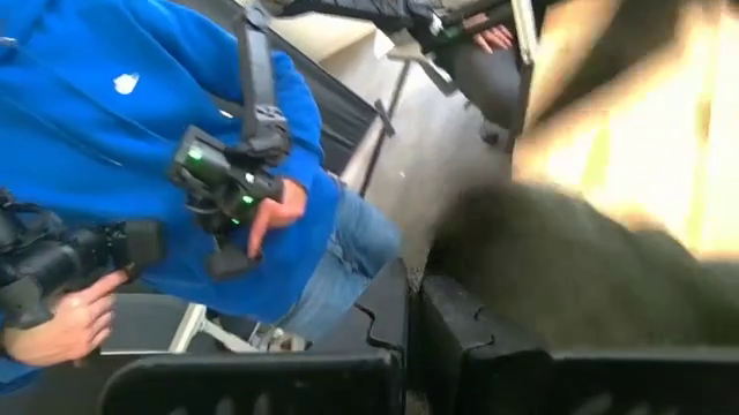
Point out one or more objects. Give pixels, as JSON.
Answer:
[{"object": "hat", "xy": [577, 265]}]

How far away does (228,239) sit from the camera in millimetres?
562

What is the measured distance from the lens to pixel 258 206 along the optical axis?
0.53 m

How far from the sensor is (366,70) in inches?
123.67

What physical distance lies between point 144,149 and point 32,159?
0.14 metres

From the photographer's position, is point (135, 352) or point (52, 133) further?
point (135, 352)

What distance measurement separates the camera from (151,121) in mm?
587

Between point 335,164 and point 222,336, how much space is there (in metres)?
1.34

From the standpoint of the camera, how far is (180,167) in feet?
1.53

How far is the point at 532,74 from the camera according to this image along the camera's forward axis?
2.028 ft

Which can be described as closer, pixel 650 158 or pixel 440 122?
pixel 650 158

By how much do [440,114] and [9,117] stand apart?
6.232 feet

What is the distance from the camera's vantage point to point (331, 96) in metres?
2.48

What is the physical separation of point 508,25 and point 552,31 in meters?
0.12

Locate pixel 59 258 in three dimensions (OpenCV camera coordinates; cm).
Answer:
(-35.0, 5.6, 41.1)

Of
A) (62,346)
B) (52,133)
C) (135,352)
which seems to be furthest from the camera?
(135,352)

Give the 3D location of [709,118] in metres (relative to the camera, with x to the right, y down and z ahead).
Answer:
(0.368, -0.100, 0.405)

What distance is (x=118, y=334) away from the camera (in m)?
1.46
